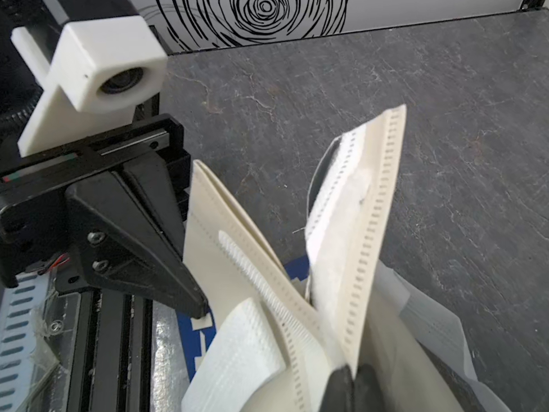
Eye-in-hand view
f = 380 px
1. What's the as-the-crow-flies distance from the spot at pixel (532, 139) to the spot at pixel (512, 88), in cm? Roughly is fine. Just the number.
10
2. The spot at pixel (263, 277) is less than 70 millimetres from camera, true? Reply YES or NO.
NO
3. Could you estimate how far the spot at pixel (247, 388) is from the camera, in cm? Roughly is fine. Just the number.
14
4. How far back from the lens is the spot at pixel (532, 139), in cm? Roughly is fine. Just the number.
46
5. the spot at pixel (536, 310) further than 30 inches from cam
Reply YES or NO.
NO
